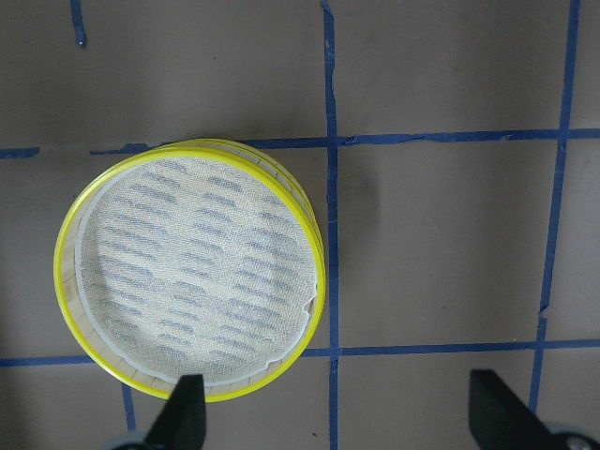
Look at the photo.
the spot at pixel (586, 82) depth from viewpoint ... 431 mm.
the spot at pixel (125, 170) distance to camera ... 347 mm.
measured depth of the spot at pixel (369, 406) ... 516 mm.
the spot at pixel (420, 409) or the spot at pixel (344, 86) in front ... The spot at pixel (344, 86).
